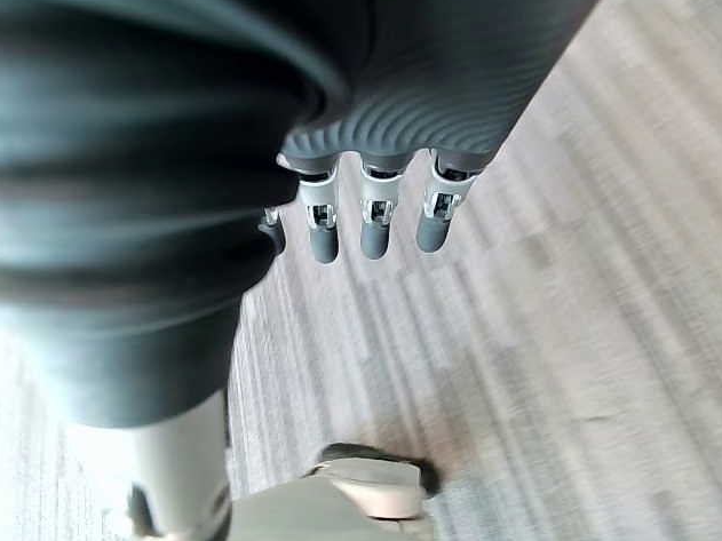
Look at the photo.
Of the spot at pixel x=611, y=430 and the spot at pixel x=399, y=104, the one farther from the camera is the spot at pixel x=611, y=430.
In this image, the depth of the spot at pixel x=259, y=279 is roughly 7.1 centimetres.
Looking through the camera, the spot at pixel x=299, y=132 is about 7.0 centimetres away.
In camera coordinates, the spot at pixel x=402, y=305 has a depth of 59.8 centimetres.
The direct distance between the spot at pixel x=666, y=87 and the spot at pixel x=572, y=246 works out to 30.7 centimetres.
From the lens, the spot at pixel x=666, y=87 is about 56.7 centimetres away.
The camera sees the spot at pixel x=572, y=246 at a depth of 54.1 centimetres.
